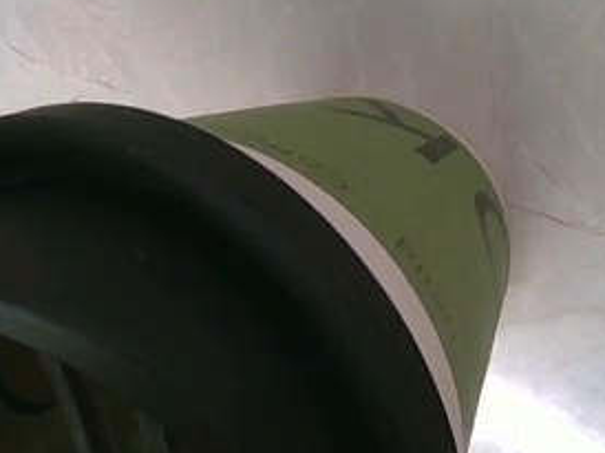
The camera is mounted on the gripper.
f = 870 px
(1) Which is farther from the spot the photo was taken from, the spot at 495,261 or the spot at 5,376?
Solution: spot at 495,261
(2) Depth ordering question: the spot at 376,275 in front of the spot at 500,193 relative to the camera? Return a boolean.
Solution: true
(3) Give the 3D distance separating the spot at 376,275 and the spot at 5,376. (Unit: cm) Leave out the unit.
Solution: 4.6
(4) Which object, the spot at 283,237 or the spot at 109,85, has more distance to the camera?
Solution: spot at 109,85
